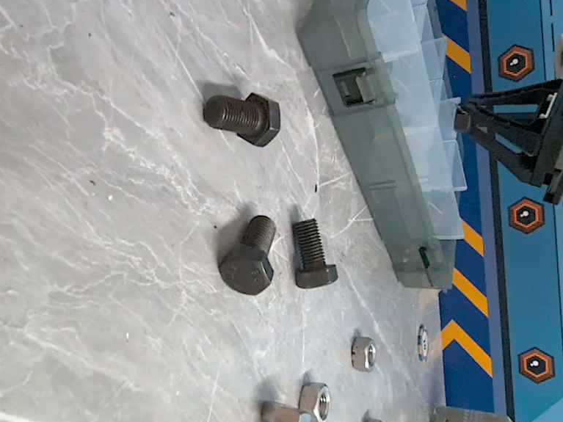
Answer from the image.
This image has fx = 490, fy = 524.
Identify the one closer to the camera: the point at [212, 241] or the point at [97, 276].

The point at [97, 276].

Is it the point at [400, 216] or the point at [495, 310] that's farther from the camera?

The point at [495, 310].

Between the point at [484, 28] and the point at [528, 279], how far is it?

~33.7 centimeters.

Is the point at [484, 28] out past 60 centimeters from the camera? Answer yes or no.

Yes.

Which is farther away in this picture, the point at [528, 279] or the point at [347, 50]?

The point at [528, 279].

